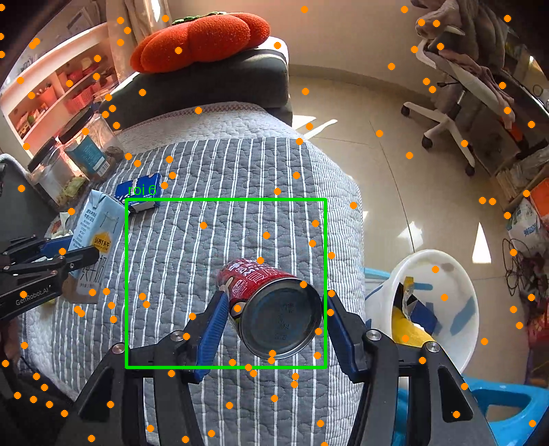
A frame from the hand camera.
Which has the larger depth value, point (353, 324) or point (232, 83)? Point (232, 83)
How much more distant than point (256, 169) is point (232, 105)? Approximately 0.087 m
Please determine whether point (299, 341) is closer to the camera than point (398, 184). Yes
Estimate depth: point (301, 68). Approximately 1.057 m
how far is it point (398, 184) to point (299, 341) Approximately 0.773 m
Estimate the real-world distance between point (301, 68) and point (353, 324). Approximately 1.548 m
